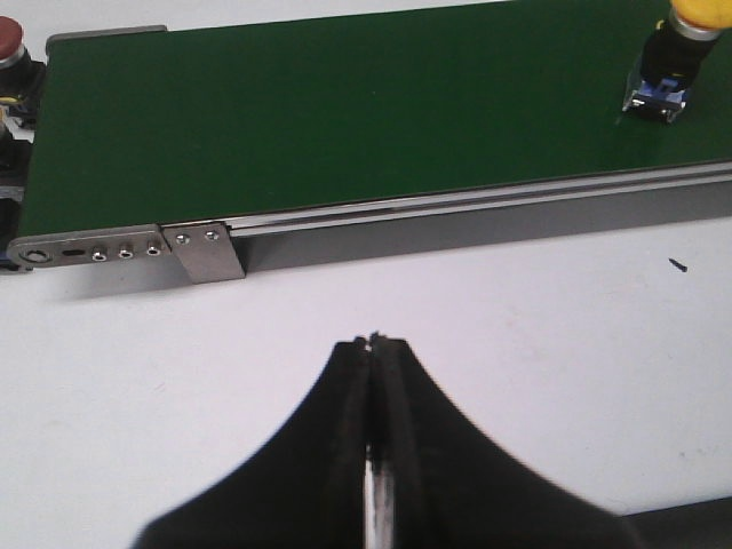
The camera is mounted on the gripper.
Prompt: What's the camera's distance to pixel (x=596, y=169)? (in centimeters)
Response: 32.3 centimetres

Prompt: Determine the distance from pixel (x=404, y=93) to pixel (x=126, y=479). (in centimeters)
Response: 27.5 centimetres

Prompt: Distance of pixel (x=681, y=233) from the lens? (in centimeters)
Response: 38.6 centimetres

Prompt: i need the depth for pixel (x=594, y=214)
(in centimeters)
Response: 39.3 centimetres

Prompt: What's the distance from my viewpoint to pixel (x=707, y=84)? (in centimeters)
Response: 35.4 centimetres

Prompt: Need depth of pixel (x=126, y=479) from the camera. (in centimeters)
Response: 30.9 centimetres

